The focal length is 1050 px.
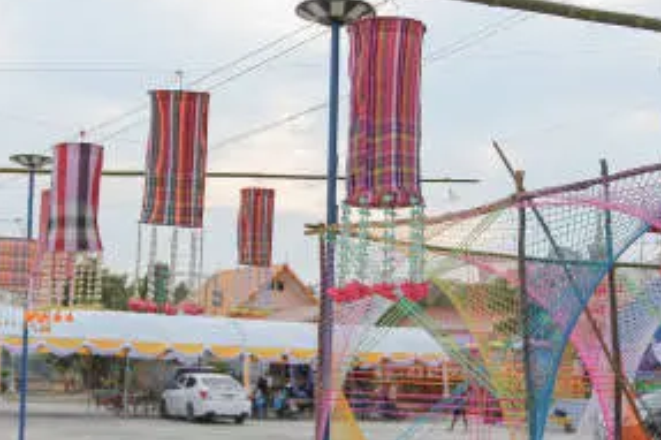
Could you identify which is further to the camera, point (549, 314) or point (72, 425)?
point (72, 425)

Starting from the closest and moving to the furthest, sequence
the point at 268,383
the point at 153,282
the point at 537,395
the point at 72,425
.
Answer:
the point at 537,395 → the point at 153,282 → the point at 72,425 → the point at 268,383

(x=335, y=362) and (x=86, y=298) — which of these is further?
(x=86, y=298)

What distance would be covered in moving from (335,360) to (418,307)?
1016 mm

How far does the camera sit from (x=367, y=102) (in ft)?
27.0

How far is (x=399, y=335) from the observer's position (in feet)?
96.5

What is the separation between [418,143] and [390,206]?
1.92 feet

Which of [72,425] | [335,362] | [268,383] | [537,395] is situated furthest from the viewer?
[268,383]

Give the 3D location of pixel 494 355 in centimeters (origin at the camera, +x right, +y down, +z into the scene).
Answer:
(141, 117, 895)

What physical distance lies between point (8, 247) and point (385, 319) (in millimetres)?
14490

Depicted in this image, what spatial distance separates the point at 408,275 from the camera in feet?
24.9

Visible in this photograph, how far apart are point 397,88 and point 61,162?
5.23m

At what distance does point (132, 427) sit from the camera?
1054 inches

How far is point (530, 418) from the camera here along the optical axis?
5986 mm

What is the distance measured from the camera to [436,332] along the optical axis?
8880mm

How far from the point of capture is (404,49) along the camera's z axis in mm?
8343

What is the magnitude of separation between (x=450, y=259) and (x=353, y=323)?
89cm

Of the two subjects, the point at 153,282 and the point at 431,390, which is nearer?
the point at 153,282

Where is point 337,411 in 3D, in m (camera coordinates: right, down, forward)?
(0.06, 1.52, 8.31)

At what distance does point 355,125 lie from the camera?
27.2 feet

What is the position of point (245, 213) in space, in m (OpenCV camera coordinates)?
(-1.23, -0.10, 15.49)

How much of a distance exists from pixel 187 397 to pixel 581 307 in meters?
24.6

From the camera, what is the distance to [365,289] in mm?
7329
